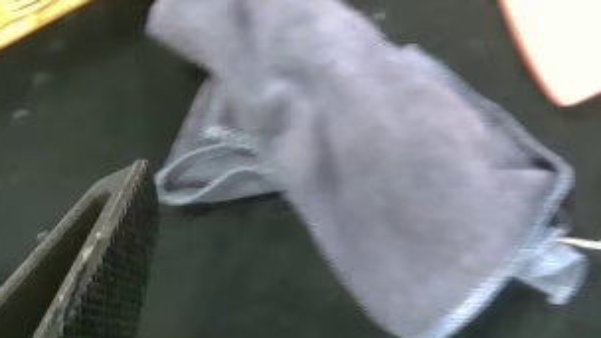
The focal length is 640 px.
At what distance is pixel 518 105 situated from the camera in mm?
285

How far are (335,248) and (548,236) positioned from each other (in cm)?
7.6

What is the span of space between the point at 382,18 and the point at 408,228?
11.8cm

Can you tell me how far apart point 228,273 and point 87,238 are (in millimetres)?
144

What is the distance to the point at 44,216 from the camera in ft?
0.84

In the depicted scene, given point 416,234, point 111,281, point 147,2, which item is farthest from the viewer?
point 147,2

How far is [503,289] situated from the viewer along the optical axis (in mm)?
257

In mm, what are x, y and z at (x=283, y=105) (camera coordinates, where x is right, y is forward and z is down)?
(-6, 240, -23)

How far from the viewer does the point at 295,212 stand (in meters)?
0.26

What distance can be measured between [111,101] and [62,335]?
0.634ft

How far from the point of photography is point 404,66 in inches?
9.58

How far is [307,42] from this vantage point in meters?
0.24

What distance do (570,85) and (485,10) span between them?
2.34 inches

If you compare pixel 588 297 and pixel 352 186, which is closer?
pixel 352 186

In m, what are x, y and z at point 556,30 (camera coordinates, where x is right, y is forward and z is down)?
(0.111, 0.271, -0.060)

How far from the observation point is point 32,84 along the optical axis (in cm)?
27.2

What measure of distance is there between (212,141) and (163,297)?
64 mm

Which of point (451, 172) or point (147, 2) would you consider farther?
point (147, 2)

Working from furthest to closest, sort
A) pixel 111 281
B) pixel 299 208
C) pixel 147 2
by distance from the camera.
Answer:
pixel 147 2 > pixel 299 208 > pixel 111 281

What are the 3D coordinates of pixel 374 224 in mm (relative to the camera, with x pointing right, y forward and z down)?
(26, 223, 19)

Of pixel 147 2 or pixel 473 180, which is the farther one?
pixel 147 2

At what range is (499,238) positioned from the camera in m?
0.21

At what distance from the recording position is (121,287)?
4.49 inches
